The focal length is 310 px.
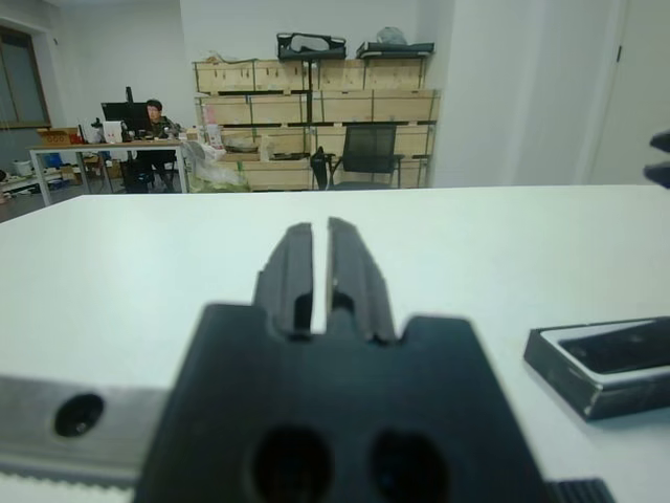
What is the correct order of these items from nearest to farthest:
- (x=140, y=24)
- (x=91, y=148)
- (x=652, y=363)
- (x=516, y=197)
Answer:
(x=652, y=363), (x=516, y=197), (x=91, y=148), (x=140, y=24)

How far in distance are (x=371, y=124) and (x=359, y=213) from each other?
1924 millimetres

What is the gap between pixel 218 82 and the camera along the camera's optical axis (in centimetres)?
243.2

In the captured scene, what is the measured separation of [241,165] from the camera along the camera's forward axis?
2.39m

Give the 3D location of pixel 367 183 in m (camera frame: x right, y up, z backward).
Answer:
(0.369, 0.498, -2.221)

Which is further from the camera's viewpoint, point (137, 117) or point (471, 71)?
point (137, 117)

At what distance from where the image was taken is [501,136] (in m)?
2.10

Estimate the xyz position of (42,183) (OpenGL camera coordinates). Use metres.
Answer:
(-2.279, 0.575, -2.534)

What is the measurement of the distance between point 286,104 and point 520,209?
7.515 ft

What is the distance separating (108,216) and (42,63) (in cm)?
469.9

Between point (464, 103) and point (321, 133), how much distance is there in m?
1.03

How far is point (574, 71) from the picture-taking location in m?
1.89

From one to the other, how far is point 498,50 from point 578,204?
202.6cm

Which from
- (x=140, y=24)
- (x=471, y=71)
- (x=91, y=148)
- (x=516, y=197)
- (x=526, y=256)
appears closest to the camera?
(x=526, y=256)

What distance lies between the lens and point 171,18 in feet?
10.73

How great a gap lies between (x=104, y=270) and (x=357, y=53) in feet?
8.71

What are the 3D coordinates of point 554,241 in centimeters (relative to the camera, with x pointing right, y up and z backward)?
(28.1, 1.4, -36.3)

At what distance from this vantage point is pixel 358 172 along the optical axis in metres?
2.28

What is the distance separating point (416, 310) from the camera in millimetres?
240

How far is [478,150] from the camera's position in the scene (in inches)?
84.97

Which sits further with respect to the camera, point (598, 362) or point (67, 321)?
point (67, 321)

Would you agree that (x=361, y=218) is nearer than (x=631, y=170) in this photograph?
Yes

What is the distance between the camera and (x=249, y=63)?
7.794ft
